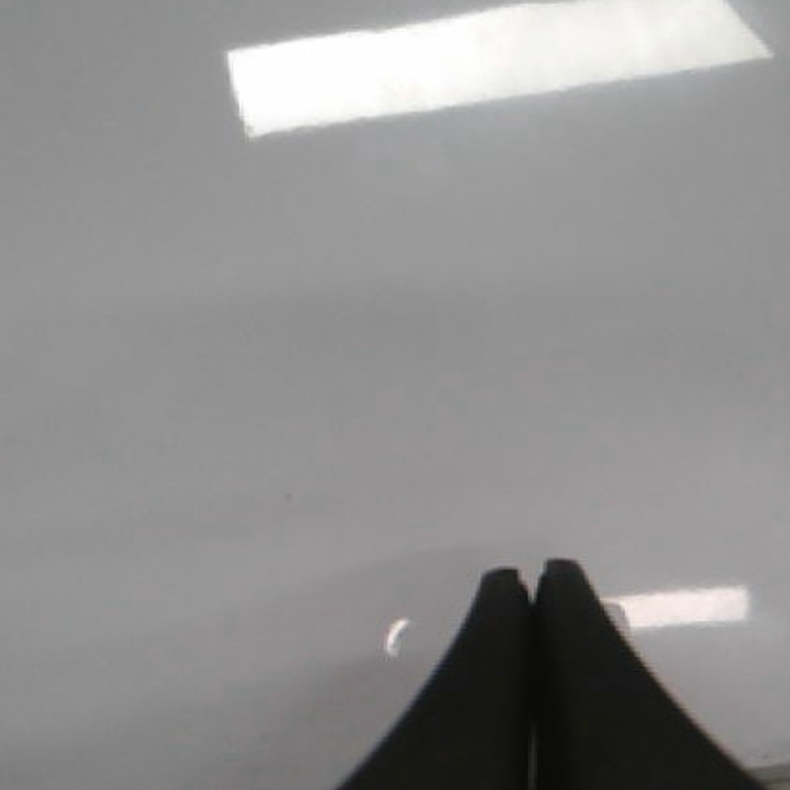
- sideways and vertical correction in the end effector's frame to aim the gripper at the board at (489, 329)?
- Left: 0.3in, then up: 1.1in.
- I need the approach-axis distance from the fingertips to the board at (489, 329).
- ~1.7in.
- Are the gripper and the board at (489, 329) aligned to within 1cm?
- No.
